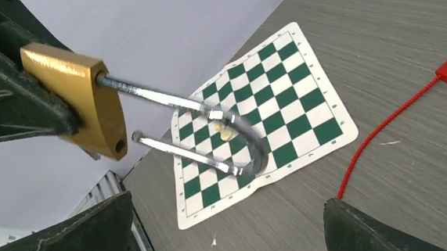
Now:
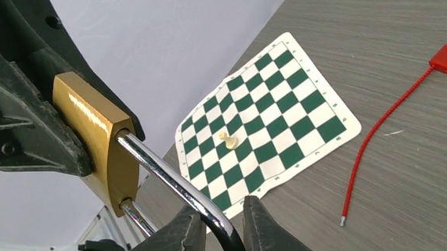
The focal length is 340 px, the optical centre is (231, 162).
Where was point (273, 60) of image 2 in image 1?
[277, 51]
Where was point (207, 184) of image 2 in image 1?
[199, 174]
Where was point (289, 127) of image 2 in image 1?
[285, 124]
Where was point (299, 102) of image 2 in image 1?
[298, 98]
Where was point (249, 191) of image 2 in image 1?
[240, 187]
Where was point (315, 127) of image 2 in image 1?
[312, 128]
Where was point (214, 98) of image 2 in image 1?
[213, 84]
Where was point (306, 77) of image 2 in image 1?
[308, 72]
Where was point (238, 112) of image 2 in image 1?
[236, 102]
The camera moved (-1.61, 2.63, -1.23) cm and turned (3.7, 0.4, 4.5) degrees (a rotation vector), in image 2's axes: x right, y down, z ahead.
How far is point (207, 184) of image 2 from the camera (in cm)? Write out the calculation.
Same point in image 1: (199, 174)
Lens distortion: small
Without the rotation = (199, 174) rotated by (-3.7, -0.4, -4.5) degrees = (198, 199)
Shift in y = 199 − 184 = 15 px
Pixels from centre = 199 − 162 = 37 px
Depth = (focal length × move down − pixels from centre × move ahead) ÷ shift = (340 × 2.63 − 37 × (-1.23)) ÷ 15 = (894.2 − (-45.51)) ÷ 15 = 939.71 ÷ 15 = 62.6 cm
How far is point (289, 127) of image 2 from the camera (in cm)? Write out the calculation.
Same point in image 1: (285, 124)
Lens distortion: small
Without the rotation = (285, 124) rotated by (-3.7, -0.4, -4.5) degrees = (280, 142)
Shift in y = 142 − 127 = 15 px
Pixels from centre = 142 − 162 = -20 px
Depth = (focal length × move down − pixels from centre × move ahead) ÷ shift = (340 × 2.63 − (-20) × (-1.23)) ÷ 15 = (894.2 − 24.6) ÷ 15 = 869.6 ÷ 15 = 58.0 cm
